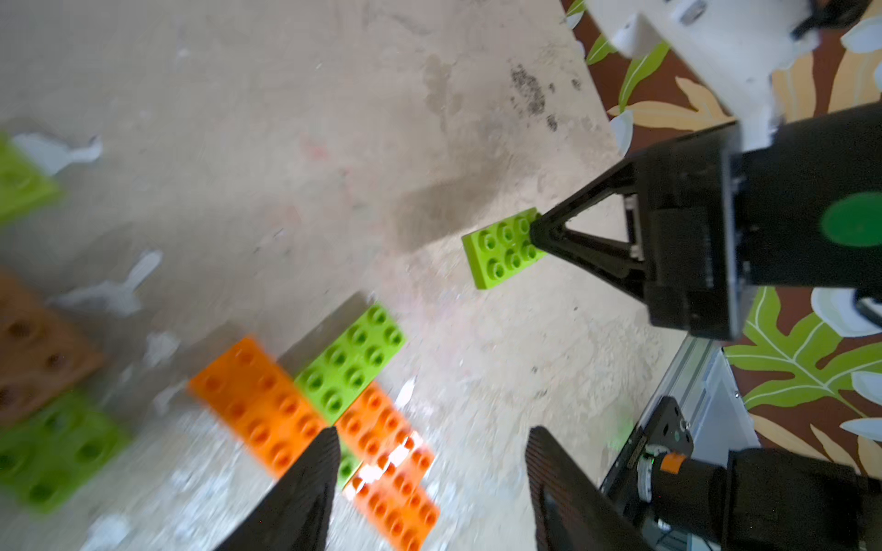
<question>From the tips of the fingers, how far forward along the approach axis is the orange plate seen at (243,385)?</question>
<answer>~4.9 centimeters.</answer>
<question>The distance from the gripper fingertips to the square lime brick seen at (500,249) is what?</question>
<answer>~11.5 centimeters.</answer>
<question>Which way to the orange plate seen at (243,385) from the tool tip, left or right?</question>
<answer>Left.</answer>
